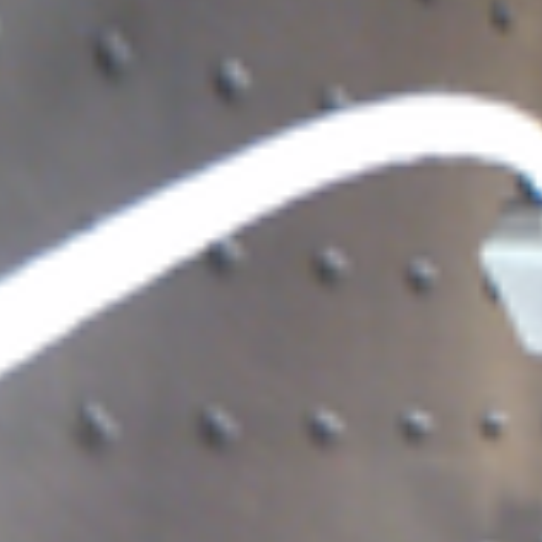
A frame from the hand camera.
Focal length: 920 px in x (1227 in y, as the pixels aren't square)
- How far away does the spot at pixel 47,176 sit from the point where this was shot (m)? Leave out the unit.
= 0.148
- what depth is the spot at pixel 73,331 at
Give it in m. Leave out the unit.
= 0.151
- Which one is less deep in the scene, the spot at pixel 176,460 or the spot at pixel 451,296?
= spot at pixel 176,460
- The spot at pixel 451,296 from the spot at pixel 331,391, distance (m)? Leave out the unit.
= 0.035
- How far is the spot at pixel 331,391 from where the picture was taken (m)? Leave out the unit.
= 0.179
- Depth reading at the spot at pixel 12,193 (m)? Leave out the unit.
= 0.145
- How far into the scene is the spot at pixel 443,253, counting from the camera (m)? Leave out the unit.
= 0.196
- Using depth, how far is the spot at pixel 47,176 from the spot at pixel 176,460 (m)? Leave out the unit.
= 0.044
